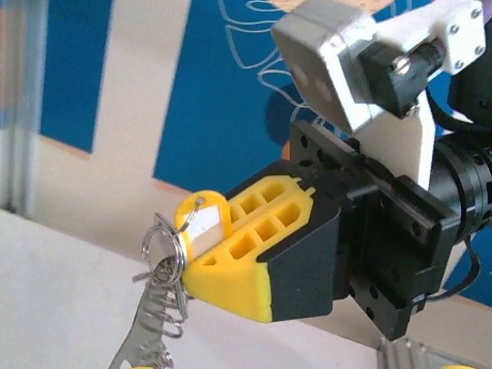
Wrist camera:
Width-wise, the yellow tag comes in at 1.9 centimetres.
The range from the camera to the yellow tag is 16.3 centimetres.
